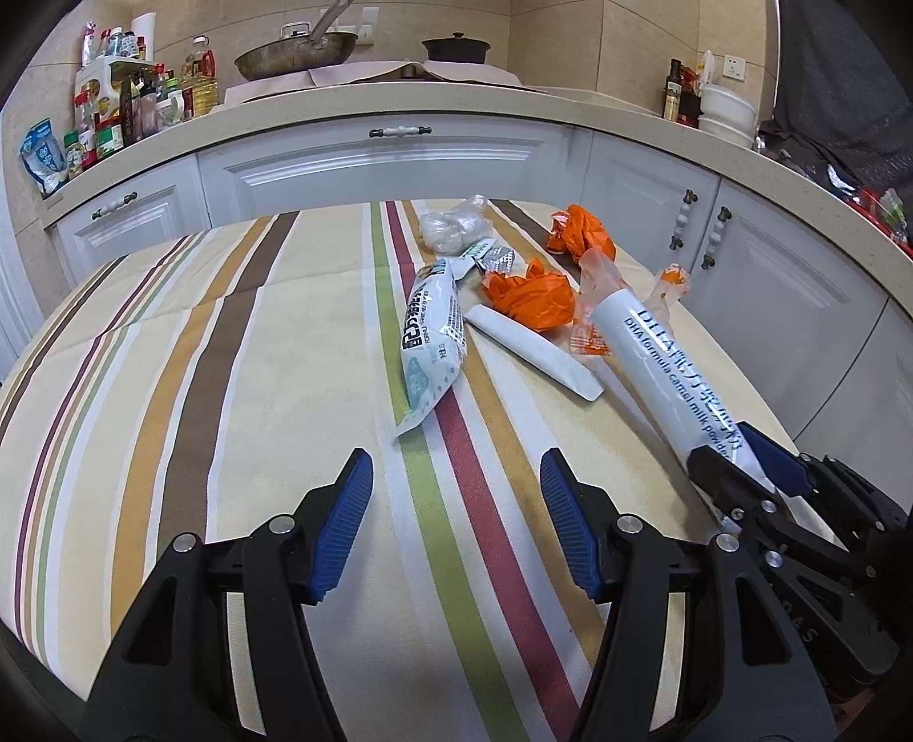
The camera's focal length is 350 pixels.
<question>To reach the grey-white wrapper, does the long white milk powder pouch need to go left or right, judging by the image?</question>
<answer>left</answer>
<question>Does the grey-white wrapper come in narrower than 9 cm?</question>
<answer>Yep</answer>
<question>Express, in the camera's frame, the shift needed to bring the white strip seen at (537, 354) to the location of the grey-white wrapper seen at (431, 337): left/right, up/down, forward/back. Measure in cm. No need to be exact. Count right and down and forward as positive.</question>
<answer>(-6, -1, -2)</answer>
